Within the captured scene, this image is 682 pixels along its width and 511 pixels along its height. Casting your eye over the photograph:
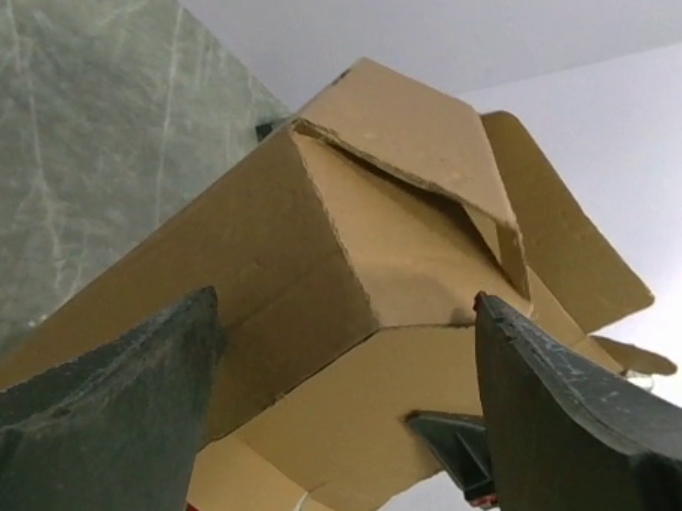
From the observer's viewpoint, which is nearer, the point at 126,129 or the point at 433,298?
the point at 433,298

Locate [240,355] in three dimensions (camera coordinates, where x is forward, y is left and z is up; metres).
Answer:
(0.166, 0.025, -0.025)

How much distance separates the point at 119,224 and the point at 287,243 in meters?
0.369

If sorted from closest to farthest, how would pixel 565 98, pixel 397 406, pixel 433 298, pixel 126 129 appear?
pixel 433 298 < pixel 397 406 < pixel 126 129 < pixel 565 98

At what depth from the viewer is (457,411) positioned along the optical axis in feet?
1.473

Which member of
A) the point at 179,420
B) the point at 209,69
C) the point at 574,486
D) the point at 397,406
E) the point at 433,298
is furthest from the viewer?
the point at 209,69

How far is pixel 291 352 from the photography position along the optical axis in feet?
0.517

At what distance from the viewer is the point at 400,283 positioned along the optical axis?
16.4 cm

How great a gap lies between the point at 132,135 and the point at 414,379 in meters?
0.308

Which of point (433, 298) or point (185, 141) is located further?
point (185, 141)

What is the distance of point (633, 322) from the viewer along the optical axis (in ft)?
2.724

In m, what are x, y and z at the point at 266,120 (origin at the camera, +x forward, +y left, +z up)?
(0.835, 0.096, 0.175)

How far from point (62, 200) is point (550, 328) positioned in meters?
0.335

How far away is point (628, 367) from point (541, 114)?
0.547 meters

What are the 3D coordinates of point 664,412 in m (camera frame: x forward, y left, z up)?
(0.079, -0.040, -0.020)

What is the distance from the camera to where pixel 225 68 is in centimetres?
74.1

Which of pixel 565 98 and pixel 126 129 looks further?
pixel 565 98

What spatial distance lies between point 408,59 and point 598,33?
0.255 m

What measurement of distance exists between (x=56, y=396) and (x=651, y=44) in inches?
37.72

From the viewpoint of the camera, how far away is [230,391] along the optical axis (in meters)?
0.166

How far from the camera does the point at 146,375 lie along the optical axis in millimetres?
103

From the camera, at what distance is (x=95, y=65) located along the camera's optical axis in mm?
504

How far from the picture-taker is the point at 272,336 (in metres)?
0.162
